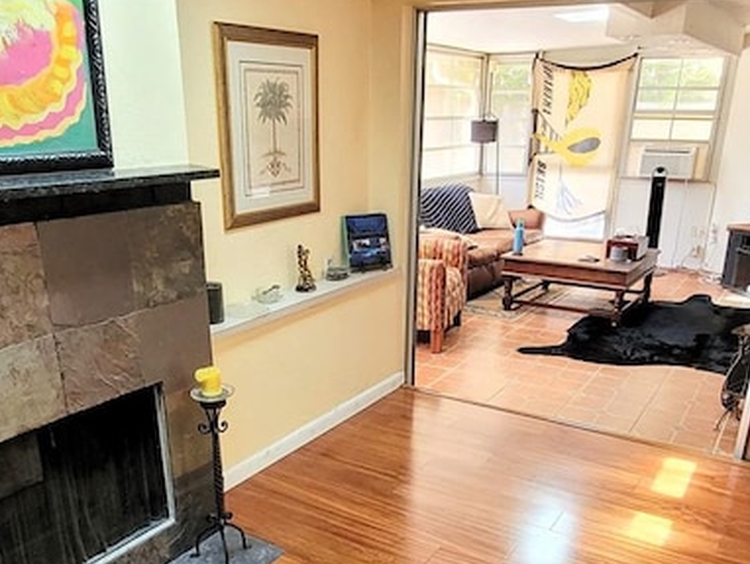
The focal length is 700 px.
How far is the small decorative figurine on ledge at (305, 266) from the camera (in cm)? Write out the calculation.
Endpoints: (303, 244), (302, 293)
Physical span ≈ 24.5 cm
Span in the image = √((303 − 302)² + (293 − 244)²) = 49 px
Depth = focal length × physical span / span in the image = 700 × 24.5 / 49 = 350.0 cm
